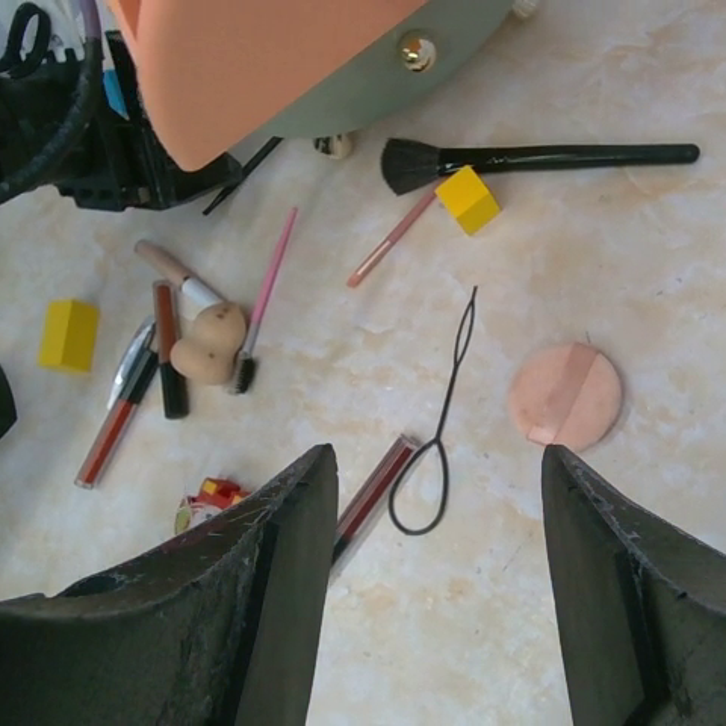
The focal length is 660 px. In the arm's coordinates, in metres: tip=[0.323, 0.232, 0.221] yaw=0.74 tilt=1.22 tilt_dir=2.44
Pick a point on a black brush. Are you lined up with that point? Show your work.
Black brush: pixel (418, 162)
Where the gripper would land, going straight down: (583, 532)
Gap right in the picture ~ -0.085 m
Gap up in the picture ~ 0.224 m
Picture right, in the arm's axes = (cos(yaw), sin(yaw)) = (cos(0.74), sin(0.74)) = (0.738, 0.674)
Picture up, in the arm's axes = (-sin(yaw), cos(yaw)) = (-0.674, 0.738)
Move = gap right * picture right + gap up * picture up = -0.085 * (0.738, 0.674) + 0.224 * (-0.674, 0.738) = (-0.214, 0.108) m
New position = tip + move = (0.323, 0.232) + (-0.214, 0.108) = (0.109, 0.340) m
Distance to move = sqrt((-0.214)**2 + 0.108**2) = 0.240 m
Lined up (within 0.02 m)? 0.240 >= 0.02, so no
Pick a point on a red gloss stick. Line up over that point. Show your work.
Red gloss stick: pixel (147, 363)
Where the gripper would land, going straight down: (583, 532)
Gap right in the picture ~ -0.293 m
Gap up in the picture ~ 0.121 m
Picture right, in the arm's axes = (cos(yaw), sin(yaw)) = (cos(0.74), sin(0.74)) = (0.738, 0.674)
Picture up, in the arm's axes = (-sin(yaw), cos(yaw)) = (-0.674, 0.738)
Move = gap right * picture right + gap up * picture up = -0.293 * (0.738, 0.674) + 0.121 * (-0.674, 0.738) = (-0.298, -0.108) m
New position = tip + move = (0.323, 0.232) + (-0.298, -0.108) = (0.025, 0.124) m
Distance to move = sqrt((-0.298)**2 + (-0.108)**2) = 0.317 m
Already lined up (within 0.02 m)? 0.317 >= 0.02, so no
